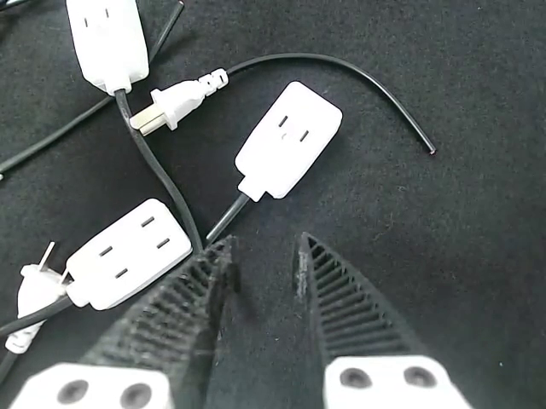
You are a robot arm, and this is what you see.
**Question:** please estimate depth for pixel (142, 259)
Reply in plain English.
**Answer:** In this image, the depth of pixel (142, 259) is roughly 16.8cm.

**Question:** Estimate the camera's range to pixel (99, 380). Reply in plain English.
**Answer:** The z-distance from the camera to pixel (99, 380) is 7.5cm.

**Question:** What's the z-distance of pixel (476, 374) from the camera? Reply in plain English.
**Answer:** Looking through the camera, pixel (476, 374) is about 17.2cm away.

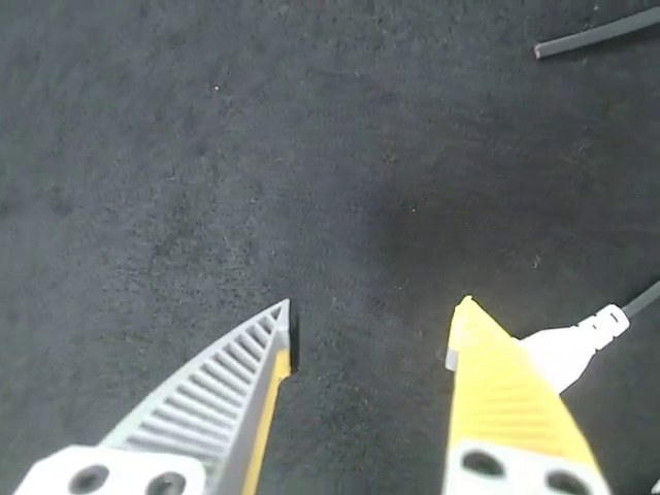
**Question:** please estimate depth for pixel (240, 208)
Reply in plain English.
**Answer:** In this image, the depth of pixel (240, 208) is roughly 16.3cm.

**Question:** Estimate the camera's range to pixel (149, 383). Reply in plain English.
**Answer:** The z-distance from the camera to pixel (149, 383) is 18.1cm.

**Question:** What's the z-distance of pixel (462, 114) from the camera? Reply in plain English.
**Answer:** Looking through the camera, pixel (462, 114) is about 15.2cm away.

